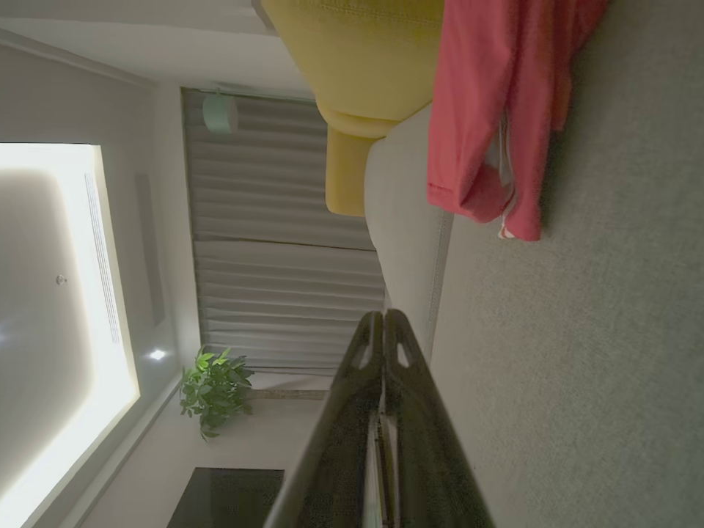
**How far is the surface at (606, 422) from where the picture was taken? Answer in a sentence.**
Relative to the camera, the surface at (606, 422) sits at a depth of 14.8 cm.

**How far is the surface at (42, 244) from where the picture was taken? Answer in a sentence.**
Relative to the camera, the surface at (42, 244) sits at a depth of 238.7 cm.

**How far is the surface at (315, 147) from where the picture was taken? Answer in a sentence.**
Relative to the camera, the surface at (315, 147) sits at a depth of 376.4 cm.

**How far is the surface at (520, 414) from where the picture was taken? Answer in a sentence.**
Relative to the camera, the surface at (520, 414) sits at a depth of 21.2 cm.

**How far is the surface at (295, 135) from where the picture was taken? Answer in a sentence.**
Relative to the camera, the surface at (295, 135) sits at a depth of 374.2 cm.

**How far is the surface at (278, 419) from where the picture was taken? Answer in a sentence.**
Relative to the camera, the surface at (278, 419) sits at a depth of 355.9 cm.

